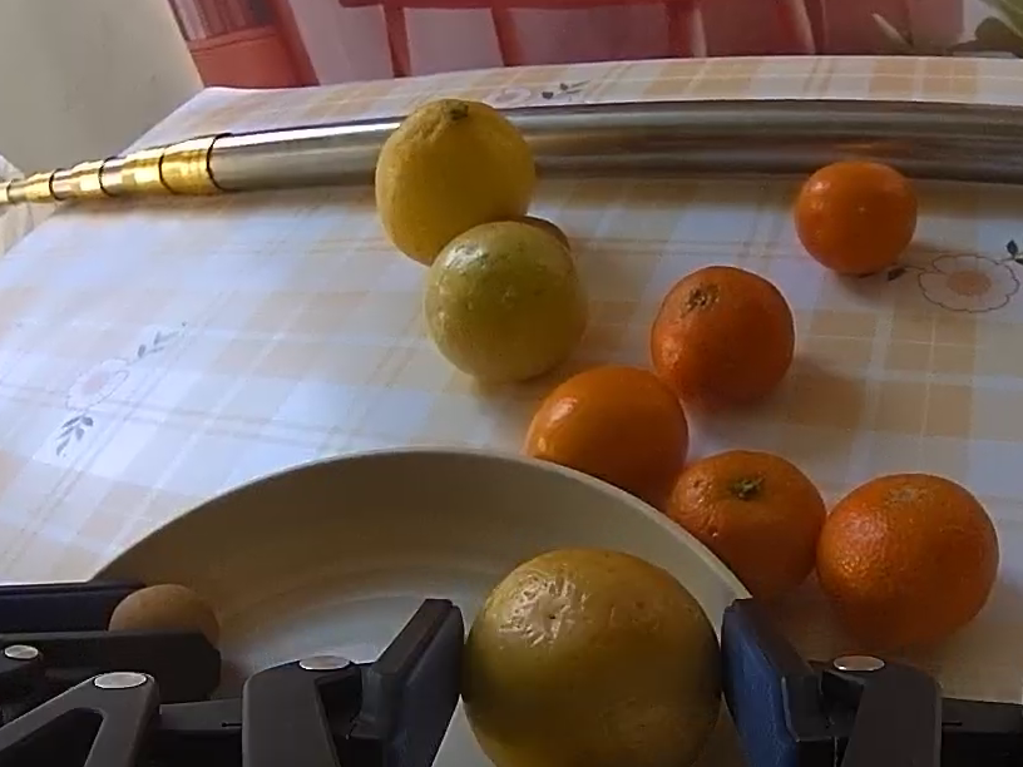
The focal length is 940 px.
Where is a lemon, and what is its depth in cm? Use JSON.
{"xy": [507, 303], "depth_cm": 25.9}
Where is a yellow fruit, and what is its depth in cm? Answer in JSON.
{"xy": [458, 168], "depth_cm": 29.8}
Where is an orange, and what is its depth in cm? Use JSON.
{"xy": [910, 547], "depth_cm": 17.3}
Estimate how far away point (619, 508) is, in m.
0.198
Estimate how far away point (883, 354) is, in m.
0.258
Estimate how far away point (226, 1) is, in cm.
90.4
